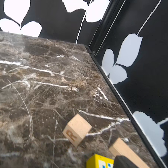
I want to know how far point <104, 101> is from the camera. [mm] about 315 millimeters
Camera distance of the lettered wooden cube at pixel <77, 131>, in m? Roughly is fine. about 0.19 meters
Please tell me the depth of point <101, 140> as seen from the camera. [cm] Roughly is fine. about 24 centimeters
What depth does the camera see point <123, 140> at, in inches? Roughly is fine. about 10 inches
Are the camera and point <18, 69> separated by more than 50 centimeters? no
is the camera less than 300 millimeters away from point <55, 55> no
